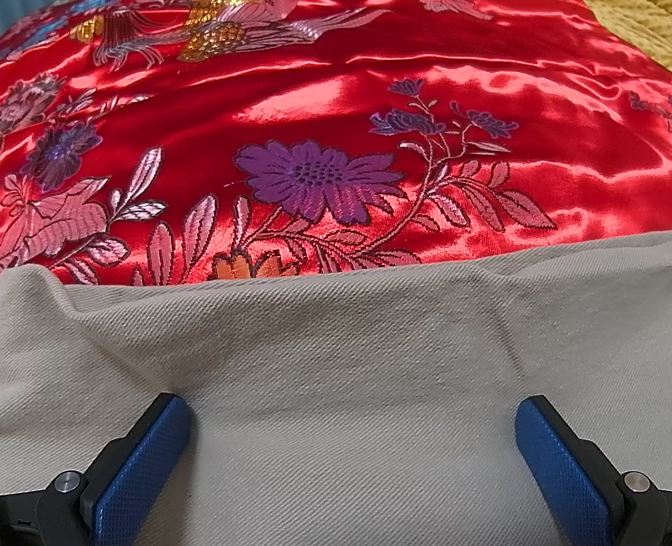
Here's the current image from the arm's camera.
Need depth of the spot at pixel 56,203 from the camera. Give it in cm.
14.4
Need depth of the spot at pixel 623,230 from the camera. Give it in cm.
13.4
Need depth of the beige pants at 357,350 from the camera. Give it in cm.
10.2
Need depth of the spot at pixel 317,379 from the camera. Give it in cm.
10.1
